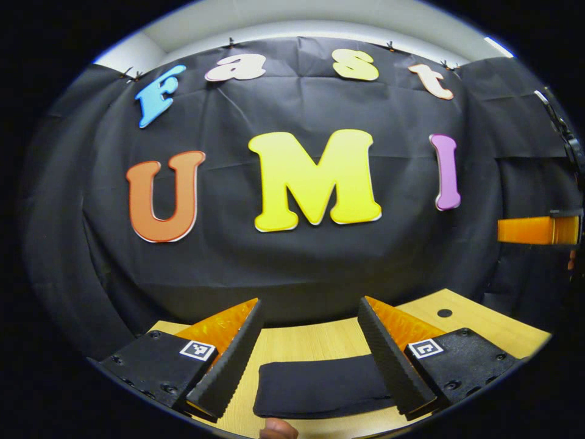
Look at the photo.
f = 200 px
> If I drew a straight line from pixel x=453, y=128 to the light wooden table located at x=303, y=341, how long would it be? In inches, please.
approx 37.0 inches
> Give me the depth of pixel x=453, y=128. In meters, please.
Close to 0.452 meters.
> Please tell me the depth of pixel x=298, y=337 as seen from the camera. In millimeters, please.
Looks like 449 millimeters.
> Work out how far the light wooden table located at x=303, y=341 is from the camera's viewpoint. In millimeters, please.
Depth: 429 millimeters.
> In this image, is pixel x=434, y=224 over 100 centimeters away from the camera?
No
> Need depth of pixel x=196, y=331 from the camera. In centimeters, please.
Approximately 7.5 centimeters.
